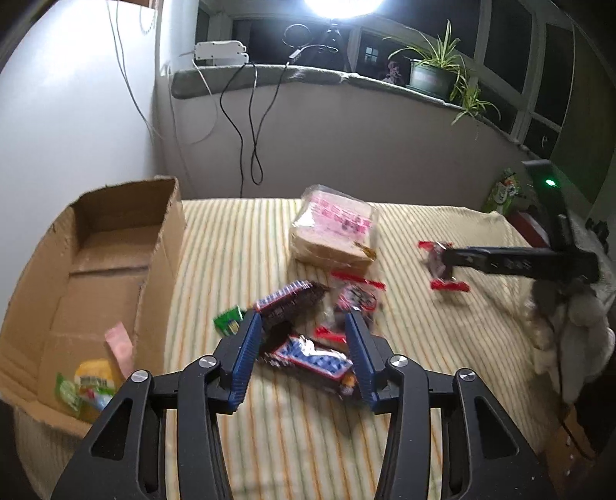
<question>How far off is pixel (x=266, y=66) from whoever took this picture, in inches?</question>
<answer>The range from the camera to pixel (x=266, y=66) is 16.5 in.</answer>
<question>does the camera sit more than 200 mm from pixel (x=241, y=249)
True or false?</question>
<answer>True</answer>
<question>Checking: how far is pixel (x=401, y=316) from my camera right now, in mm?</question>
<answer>In this image, the depth of pixel (x=401, y=316) is roughly 209 mm.</answer>
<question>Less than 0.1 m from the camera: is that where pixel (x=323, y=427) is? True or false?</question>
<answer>False</answer>
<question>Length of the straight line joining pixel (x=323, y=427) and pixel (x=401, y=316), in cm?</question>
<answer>Taking depth into account, pixel (x=323, y=427) and pixel (x=401, y=316) are 12.7 cm apart.</answer>
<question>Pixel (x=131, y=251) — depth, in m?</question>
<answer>The range from the camera to pixel (x=131, y=251) is 0.218 m.</answer>
